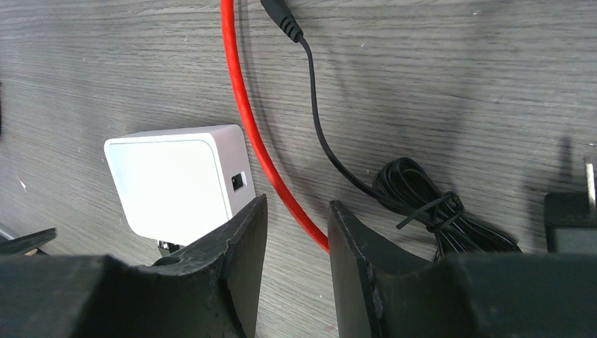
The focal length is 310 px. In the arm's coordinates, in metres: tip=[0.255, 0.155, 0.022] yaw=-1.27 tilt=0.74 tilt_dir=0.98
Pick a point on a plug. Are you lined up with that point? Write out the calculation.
Plug: pixel (571, 210)
Going straight down, the gripper lands at: (296, 202)
Gap right in the picture ≈ 0.103 m
Gap up in the picture ≈ 0.020 m, after correcting for the viewing angle (in raw pixels, the point is below the landing spot)
Picture right, in the arm's axes = (cos(yaw), sin(yaw)) = (cos(-1.27), sin(-1.27)) = (0.296, -0.955)
Picture up, in the arm's axes = (-sin(yaw), cos(yaw)) = (0.955, 0.296)
Move = gap right × picture right + gap up × picture up = 0.103 × (0.296, -0.955) + 0.020 × (0.955, 0.296) = (0.050, -0.092) m
Target = tip + move = (0.255, 0.155) + (0.050, -0.092) = (0.305, 0.063) m
Distance to move = √(0.050² + (-0.092)²) = 0.105 m
Lined up (within 0.02 m)? 0.105 ≥ 0.02, so no
